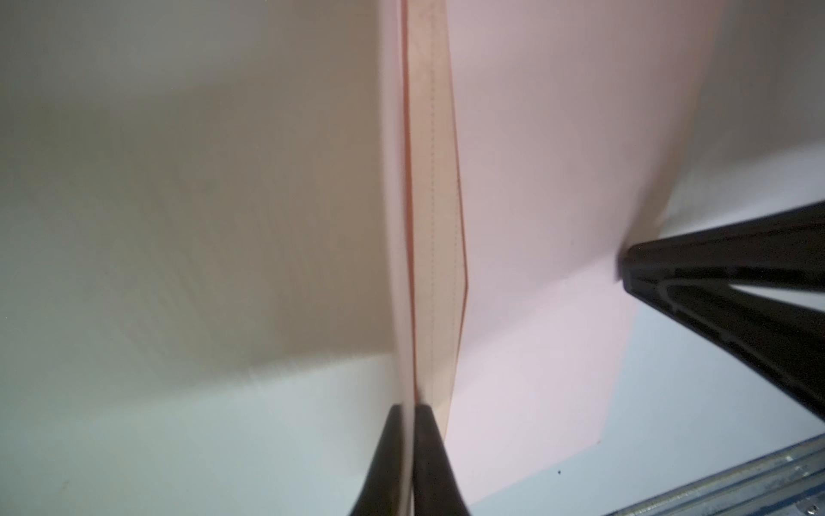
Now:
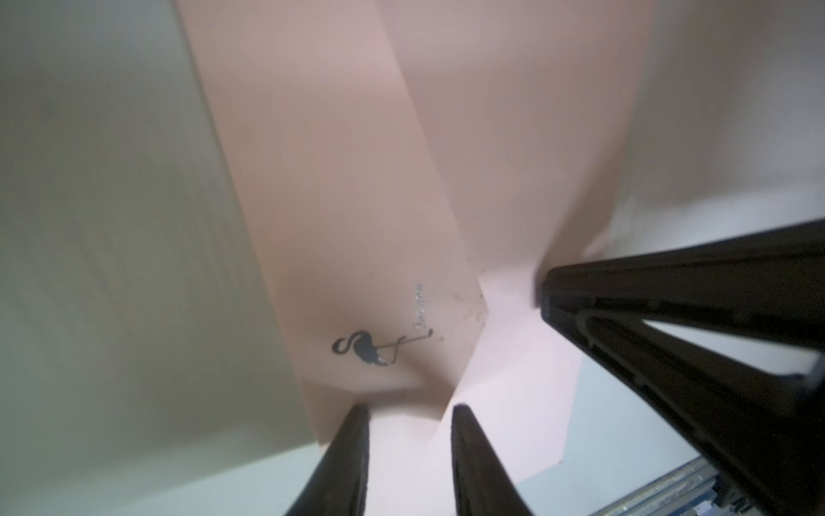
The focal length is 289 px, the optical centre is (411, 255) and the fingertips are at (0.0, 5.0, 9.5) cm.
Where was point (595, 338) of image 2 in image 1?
[678, 304]
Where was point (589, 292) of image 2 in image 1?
[668, 264]
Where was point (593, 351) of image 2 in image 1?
[677, 315]
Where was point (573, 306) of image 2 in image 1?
[654, 277]
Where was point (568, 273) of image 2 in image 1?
[646, 249]
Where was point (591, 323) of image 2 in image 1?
[673, 290]
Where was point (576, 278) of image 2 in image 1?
[655, 253]
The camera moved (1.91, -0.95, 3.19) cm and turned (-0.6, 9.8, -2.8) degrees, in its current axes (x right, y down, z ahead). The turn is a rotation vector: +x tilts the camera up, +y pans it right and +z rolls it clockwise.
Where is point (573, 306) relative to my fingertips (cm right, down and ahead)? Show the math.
In image 1: (654, 277)
Lens distortion: small, but non-square pixels can throw off triangulation
Depth by eye ≈ 9.5 cm
Right of the camera = (x − centre x) × depth ÷ focal length = (573 − 411) × 9.5 ÷ 289 = 5.3 cm
Down from the camera = (y − centre y) × depth ÷ focal length = (306 − 255) × 9.5 ÷ 289 = 1.7 cm
Offset = (right, down, depth) − fingertips = (5.3, 1.7, 9.5) − (0.0, 5.0, 9.5) = (5.3, -3.3, 0.0) cm
If I closed now, would that point be between the fingertips? no
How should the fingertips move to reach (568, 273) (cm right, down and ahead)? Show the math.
In image 1: (646, 249)
Lens distortion: small, but non-square pixels can throw off triangulation
Depth by eye ≈ 9.6 cm
Right of the camera = (x − centre x) × depth ÷ focal length = (568 − 411) × 9.6 ÷ 289 = 5.2 cm
Down from the camera = (y − centre y) × depth ÷ focal length = (273 − 255) × 9.6 ÷ 289 = 0.6 cm
Offset = (right, down, depth) − fingertips = (5.2, 0.6, 9.6) − (0.0, 5.0, 9.5) = (5.2, -4.4, 0.1) cm
If I closed now, would that point be between the fingertips? no
